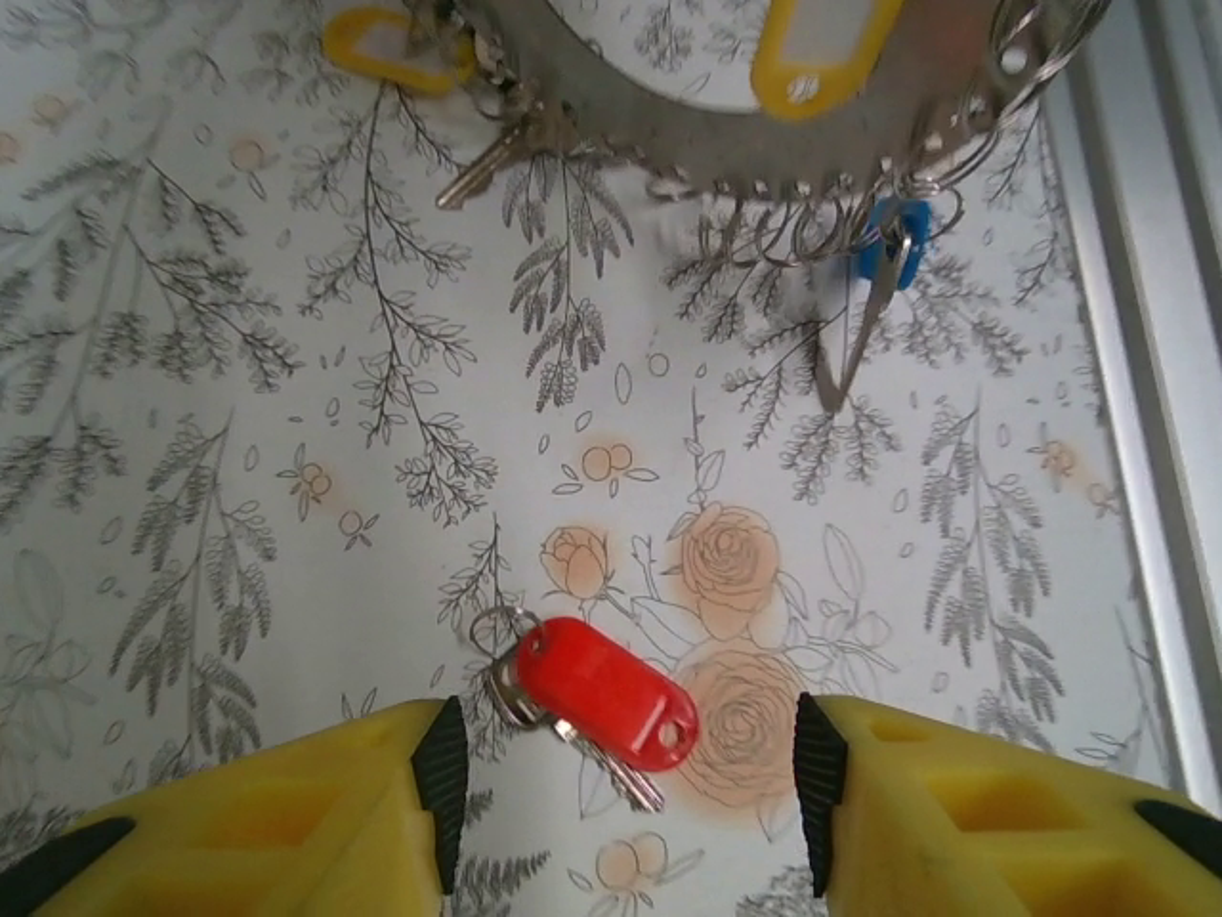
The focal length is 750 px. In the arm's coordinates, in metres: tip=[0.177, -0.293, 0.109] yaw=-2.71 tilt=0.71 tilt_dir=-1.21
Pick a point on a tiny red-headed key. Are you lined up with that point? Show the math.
Tiny red-headed key: pixel (575, 669)
Spot straight below the gripper: (608, 695)
Error right in the picture ≈ -0.007 m
Error up in the picture ≈ 0.006 m
Picture right, in the arm's axes = (cos(yaw), sin(yaw)) = (cos(-2.71), sin(-2.71)) = (-0.908, -0.418)
Picture up, in the arm's axes = (-sin(yaw), cos(yaw)) = (0.418, -0.908)
Move = error right × picture right + error up × picture up = -0.007 × (-0.908, -0.418) + 0.006 × (0.418, -0.908) = (0.009, -0.003) m
New position = tip + move = (0.177, -0.293) + (0.009, -0.003) = (0.186, -0.296) m
Length of the move = √(0.009² + (-0.003)²) = 0.009 m
Lined up (within 0.02 m)? 0.009 < 0.02, so yes
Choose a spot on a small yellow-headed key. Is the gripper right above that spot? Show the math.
Small yellow-headed key: pixel (821, 46)
Spot straight below the gripper: (608, 695)
Error right in the picture ≈ 0.037 m
Error up in the picture ≈ 0.113 m
Picture right, in the arm's axes = (cos(yaw), sin(yaw)) = (cos(-2.71), sin(-2.71)) = (-0.908, -0.418)
Picture up, in the arm's axes = (-sin(yaw), cos(yaw)) = (0.418, -0.908)
Move = error right × picture right + error up × picture up = 0.037 × (-0.908, -0.418) + 0.113 × (0.418, -0.908) = (0.014, -0.118) m
New position = tip + move = (0.177, -0.293) + (0.014, -0.118) = (0.191, -0.411) m
Length of the move = √(0.014² + (-0.118)²) = 0.119 m
Lined up (within 0.02 m)? 0.119 ≥ 0.02, so no
